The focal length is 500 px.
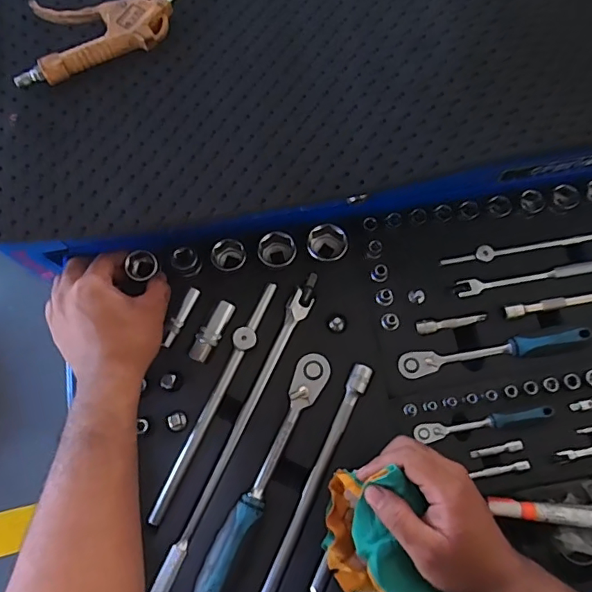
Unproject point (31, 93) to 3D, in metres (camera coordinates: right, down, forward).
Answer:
(-0.257, -0.197, 0.489)

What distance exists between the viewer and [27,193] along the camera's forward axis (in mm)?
449

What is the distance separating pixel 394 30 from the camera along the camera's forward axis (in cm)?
49.2

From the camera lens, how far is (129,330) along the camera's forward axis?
429 millimetres

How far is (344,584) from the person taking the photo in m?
0.423

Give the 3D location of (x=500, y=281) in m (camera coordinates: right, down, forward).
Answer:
(0.208, -0.015, 0.510)

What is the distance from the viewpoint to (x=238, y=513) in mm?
445

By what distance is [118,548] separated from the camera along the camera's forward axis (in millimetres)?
342

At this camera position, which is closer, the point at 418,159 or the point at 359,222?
the point at 418,159

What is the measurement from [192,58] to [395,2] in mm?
211

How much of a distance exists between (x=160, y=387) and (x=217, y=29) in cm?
36.3

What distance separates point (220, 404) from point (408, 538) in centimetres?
20.6

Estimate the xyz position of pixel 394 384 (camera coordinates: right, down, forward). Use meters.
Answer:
(0.095, 0.085, 0.485)

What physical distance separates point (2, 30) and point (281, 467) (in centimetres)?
52.2

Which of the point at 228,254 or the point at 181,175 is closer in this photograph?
the point at 181,175

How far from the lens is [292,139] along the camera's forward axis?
472mm

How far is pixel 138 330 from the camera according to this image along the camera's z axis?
0.433 m

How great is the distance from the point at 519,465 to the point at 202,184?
0.388 metres

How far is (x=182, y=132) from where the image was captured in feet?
1.564

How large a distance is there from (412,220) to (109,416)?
34.3 cm

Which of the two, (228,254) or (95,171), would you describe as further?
(228,254)
